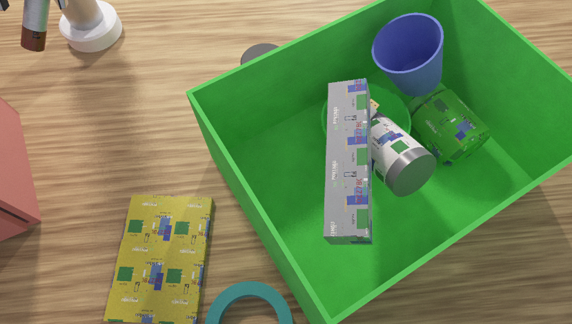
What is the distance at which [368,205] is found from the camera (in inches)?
16.09

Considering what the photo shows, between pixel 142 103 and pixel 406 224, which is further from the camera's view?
pixel 142 103

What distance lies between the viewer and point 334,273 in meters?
0.529

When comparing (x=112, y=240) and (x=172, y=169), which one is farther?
(x=172, y=169)

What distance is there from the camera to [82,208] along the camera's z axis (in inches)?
22.64

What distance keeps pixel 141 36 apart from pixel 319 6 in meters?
0.339

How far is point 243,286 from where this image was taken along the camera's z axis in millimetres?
502

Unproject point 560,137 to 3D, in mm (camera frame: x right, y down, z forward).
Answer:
(359, -32, 508)

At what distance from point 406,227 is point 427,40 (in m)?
0.265

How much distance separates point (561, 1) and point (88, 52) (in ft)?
2.934

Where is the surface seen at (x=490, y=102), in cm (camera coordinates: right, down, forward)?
(30.8, -8.9, 58.4)

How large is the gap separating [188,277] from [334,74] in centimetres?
36.4

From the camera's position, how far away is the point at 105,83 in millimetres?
674

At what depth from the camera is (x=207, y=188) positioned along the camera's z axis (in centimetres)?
58.7

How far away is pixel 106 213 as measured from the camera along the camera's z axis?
1.875 feet

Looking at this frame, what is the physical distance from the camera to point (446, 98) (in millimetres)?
556

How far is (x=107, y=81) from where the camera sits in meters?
0.675

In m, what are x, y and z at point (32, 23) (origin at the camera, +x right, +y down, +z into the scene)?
(-0.214, -0.117, 0.330)

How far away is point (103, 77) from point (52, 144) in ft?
0.470

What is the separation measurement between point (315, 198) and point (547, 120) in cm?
32.7

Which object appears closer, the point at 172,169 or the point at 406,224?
the point at 406,224
